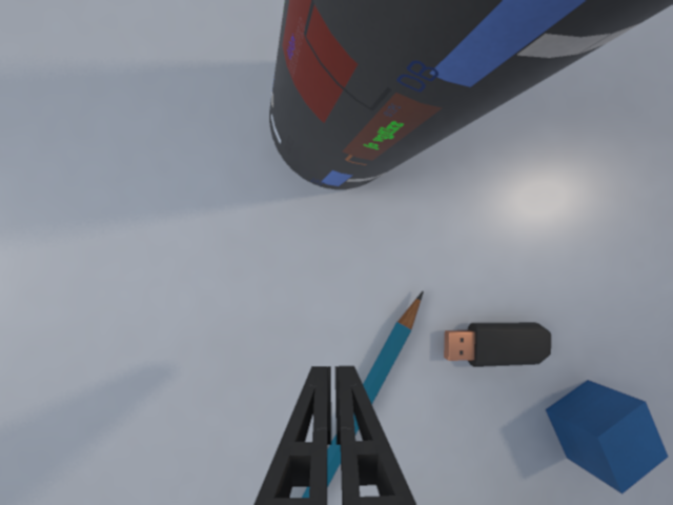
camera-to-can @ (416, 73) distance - 5.5 centimetres.
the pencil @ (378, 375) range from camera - 14.8 centimetres.
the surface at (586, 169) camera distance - 17.9 centimetres.
